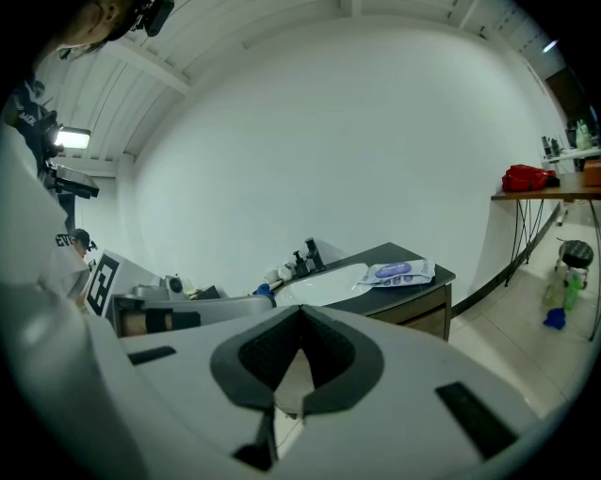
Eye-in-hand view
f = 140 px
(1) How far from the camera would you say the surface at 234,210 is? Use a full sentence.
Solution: Seen from the camera, the surface at 234,210 lies at a depth of 817 mm.
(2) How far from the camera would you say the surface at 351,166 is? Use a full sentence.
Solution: Seen from the camera, the surface at 351,166 lies at a depth of 677 mm.
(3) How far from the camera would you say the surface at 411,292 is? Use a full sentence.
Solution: Seen from the camera, the surface at 411,292 lies at a depth of 311 mm.
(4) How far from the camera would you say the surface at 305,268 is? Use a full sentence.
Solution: Seen from the camera, the surface at 305,268 lies at a depth of 750 mm.
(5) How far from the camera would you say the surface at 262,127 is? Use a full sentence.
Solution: Seen from the camera, the surface at 262,127 lies at a depth of 696 mm.
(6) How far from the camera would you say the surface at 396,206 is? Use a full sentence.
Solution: Seen from the camera, the surface at 396,206 lies at a depth of 672 mm.
